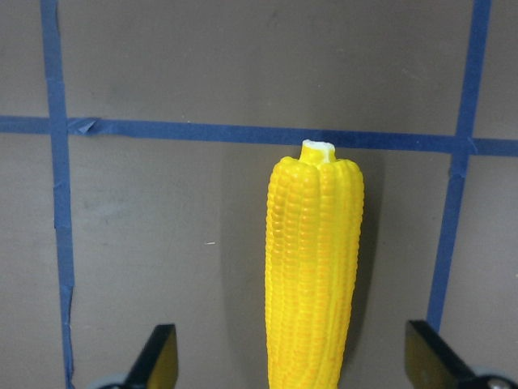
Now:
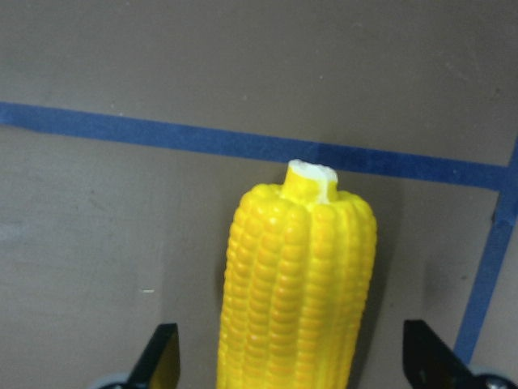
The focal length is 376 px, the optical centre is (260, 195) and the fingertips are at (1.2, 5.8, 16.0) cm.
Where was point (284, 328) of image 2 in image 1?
[309, 242]
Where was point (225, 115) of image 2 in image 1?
[257, 116]
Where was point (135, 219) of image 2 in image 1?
[200, 192]
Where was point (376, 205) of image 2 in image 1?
[365, 170]
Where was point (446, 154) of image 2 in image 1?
[410, 130]
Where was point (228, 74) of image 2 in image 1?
[257, 89]
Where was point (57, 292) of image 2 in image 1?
[147, 248]
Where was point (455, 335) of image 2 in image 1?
[433, 262]
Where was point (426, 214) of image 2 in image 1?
[401, 173]
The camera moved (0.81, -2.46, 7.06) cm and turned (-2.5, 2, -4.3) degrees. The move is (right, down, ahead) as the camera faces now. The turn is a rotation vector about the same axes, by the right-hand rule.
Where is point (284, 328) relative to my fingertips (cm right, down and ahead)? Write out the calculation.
Same point in image 1: (309, 242)
Lens distortion: small
With the camera's turn undone = (309, 242) rotated by (2.5, -2, 4.3) degrees = (293, 228)
Parallax in y = 228 − 328 = -100 px
Pixels from centre = 228 − 195 = 33 px
Depth = (focal length × move down − pixels from centre × move ahead) ÷ parallax = (376 × (-2.46) − 33 × 7.06) ÷ (-100) = (-924.96 − 232.98) ÷ (-100) = -1157.94 ÷ (-100) = 11.6 cm
Right of the camera = (x − centre x) × depth ÷ focal length = (284 − 260) × 11.6 ÷ 376 = 0.7 cm
Down from the camera = (y − centre y) × depth ÷ focal length = (328 − 195) × 11.6 ÷ 376 = 4.1 cm
From the fingertips = (right, down, depth) − fingertips = (0.7, 4.1, 11.6) − (1.2, 5.8, 16.0) = (-0.5, -1.7, -4.4) cm
Between the fingers? no
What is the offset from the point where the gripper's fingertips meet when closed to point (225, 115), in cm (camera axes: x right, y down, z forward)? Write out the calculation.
Same point in image 1: (257, 116)
Lens distortion: small
With the camera's turn undone = (257, 116) rotated by (2.5, -2, 4.3) degrees = (250, 98)
Parallax in x = 250 − 225 = 25 px
Pixels from centre = 250 − 260 = -10 px
Depth = (focal length × move right − pixels from centre × move ahead) ÷ parallax = (376 × 0.81 − (-10) × 7.06) ÷ 25 = (304.56 − (-70.6)) ÷ 25 = 375.16 ÷ 25 = 15.0 cm
Right of the camera = (x − centre x) × depth ÷ focal length = (225 − 260) × 15.0 ÷ 376 = -1.4 cm
Down from the camera = (y − centre y) × depth ÷ focal length = (115 − 195) × 15.0 ÷ 376 = -3.2 cm
From the fingertips = (right, down, depth) − fingertips = (-1.4, -3.2, 15.0) − (1.2, 5.8, 16.0) = (-2.6, -9.0, -1.0) cm
Between the fingers? no
